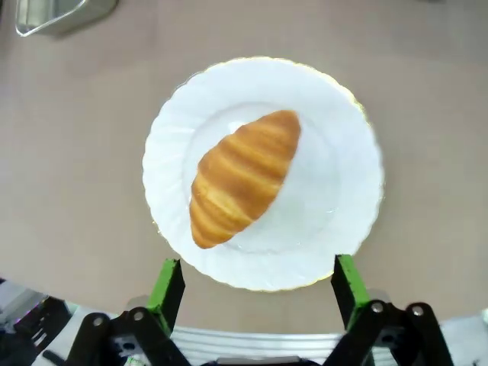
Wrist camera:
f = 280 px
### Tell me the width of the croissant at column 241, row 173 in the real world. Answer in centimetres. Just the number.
6.5

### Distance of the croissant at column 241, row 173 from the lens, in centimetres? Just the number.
20.7

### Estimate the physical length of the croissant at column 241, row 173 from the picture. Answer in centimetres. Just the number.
12.4

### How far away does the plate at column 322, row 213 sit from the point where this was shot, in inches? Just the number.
9.7

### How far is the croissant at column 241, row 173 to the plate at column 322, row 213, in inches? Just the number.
3.6

